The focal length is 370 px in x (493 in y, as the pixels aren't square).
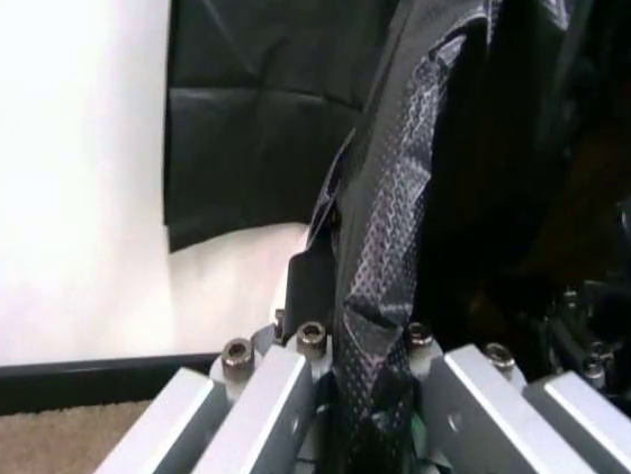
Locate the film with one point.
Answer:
(385, 256)

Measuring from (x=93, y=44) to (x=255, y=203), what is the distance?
0.17m

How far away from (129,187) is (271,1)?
186mm

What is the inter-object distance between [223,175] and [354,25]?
0.517 feet

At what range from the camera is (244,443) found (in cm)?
6.4

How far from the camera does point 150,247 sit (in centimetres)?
37.9

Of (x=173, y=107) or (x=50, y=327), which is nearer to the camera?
(x=173, y=107)

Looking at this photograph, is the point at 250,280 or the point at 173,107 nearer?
the point at 173,107

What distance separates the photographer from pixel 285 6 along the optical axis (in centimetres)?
30.5

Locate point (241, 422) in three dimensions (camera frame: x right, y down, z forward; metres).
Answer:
(-0.014, 0.026, 0.068)

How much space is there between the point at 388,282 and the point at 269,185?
0.30m

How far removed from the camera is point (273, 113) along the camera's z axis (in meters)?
0.34

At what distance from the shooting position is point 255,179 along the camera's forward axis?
36.4cm

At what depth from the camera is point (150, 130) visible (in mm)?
333

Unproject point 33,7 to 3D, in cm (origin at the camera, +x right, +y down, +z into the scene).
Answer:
(-21.2, -12.9, 26.9)

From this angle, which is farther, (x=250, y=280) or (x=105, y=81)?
(x=250, y=280)

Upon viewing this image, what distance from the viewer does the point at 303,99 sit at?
346 mm

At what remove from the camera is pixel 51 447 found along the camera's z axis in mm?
381
